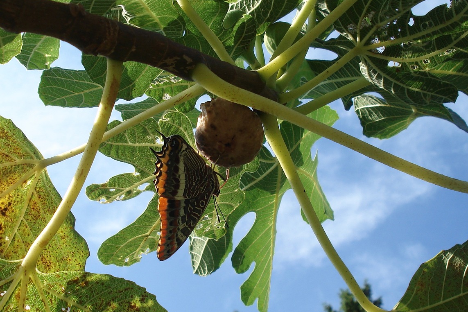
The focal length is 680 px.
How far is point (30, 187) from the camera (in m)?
0.334
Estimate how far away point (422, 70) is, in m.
0.355
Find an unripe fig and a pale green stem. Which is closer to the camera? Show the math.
Unripe fig: at (228, 132), depth ≈ 32.0 cm
Pale green stem: at (82, 166), depth ≈ 28.3 cm
Depths: 28.3 < 32.0
Answer: pale green stem
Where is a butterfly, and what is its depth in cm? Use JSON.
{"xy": [181, 191], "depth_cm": 30.4}
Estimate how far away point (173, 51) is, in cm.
27.3
